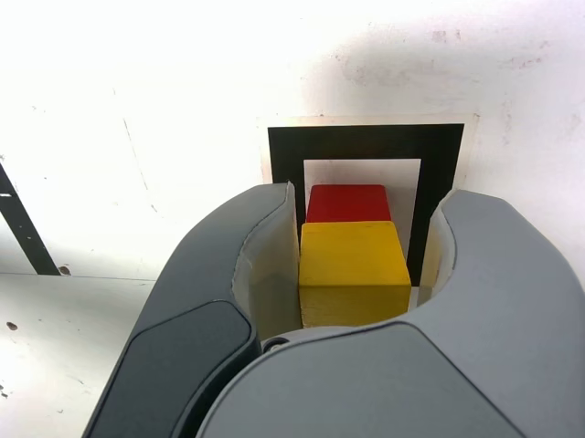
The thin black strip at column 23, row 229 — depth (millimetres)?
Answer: 247
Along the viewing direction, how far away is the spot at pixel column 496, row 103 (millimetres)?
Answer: 167
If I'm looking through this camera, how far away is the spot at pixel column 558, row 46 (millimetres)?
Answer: 152
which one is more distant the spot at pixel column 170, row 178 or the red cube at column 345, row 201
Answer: spot at pixel column 170, row 178
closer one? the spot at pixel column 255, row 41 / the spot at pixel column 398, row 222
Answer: spot at pixel column 255, row 41
